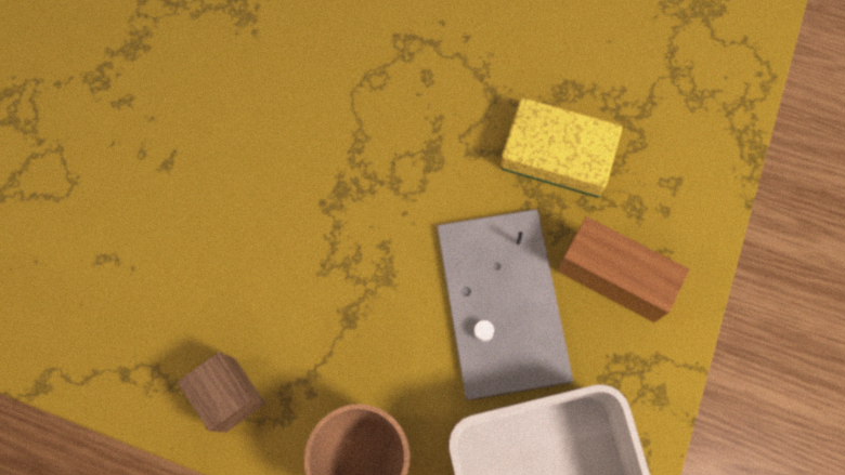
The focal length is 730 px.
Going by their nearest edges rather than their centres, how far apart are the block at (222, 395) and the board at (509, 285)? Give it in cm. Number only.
18.7
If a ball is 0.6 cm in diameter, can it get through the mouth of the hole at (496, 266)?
yes
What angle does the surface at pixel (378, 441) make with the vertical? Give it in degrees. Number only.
90
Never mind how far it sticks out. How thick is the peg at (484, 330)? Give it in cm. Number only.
1.8
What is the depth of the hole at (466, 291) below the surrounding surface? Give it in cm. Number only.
0.4
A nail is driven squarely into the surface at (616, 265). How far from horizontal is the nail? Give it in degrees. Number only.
90
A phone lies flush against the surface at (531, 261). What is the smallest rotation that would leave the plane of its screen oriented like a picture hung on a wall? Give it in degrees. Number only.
90
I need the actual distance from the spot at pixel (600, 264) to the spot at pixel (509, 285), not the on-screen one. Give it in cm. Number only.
9.3
